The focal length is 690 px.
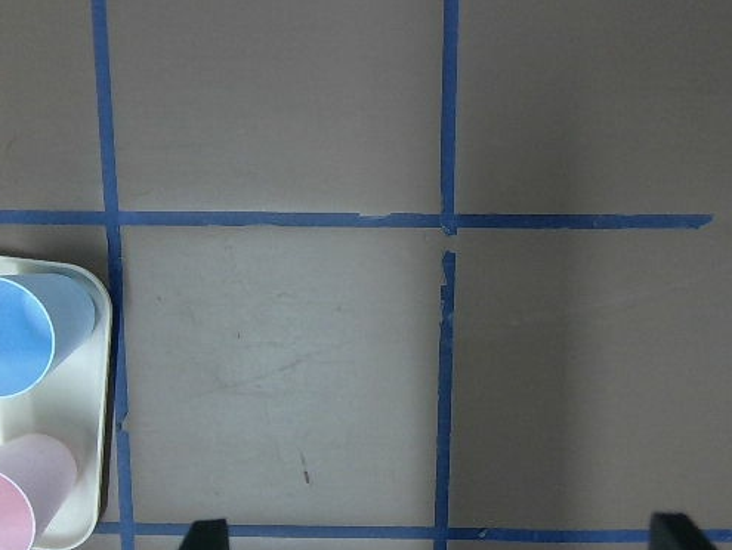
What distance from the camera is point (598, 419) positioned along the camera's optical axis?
0.50 metres

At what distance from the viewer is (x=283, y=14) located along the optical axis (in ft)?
1.55

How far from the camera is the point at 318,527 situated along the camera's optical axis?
20.65 inches

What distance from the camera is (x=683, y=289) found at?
0.49 metres

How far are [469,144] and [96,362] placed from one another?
313 mm

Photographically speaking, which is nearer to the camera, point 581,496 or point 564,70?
point 564,70

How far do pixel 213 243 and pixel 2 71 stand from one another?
7.35 inches

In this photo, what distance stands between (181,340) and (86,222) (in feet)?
0.35

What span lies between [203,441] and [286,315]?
0.382 ft

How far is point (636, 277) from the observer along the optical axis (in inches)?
19.17

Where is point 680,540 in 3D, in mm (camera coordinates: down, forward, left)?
(51, 129, -60)

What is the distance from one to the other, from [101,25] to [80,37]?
0.66 inches

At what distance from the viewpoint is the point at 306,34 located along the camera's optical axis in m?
0.47

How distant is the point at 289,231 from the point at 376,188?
0.07 meters

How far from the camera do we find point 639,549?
51.7 centimetres

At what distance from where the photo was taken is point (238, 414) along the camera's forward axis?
51.4 centimetres

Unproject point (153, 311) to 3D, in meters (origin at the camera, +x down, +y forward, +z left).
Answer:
(0.027, 0.505, 0.156)

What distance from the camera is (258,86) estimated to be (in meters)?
0.48

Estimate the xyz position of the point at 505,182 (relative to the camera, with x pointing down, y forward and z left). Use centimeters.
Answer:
(-6.5, 48.1, -9.8)

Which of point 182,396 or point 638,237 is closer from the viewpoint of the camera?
point 638,237
